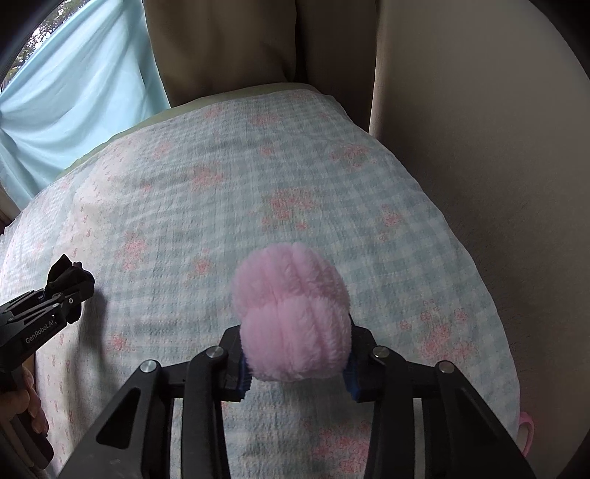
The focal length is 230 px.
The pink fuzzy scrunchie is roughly 4.4 cm across.
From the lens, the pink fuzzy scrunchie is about 8.0 cm away.
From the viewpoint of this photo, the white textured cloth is 23.1 cm away.
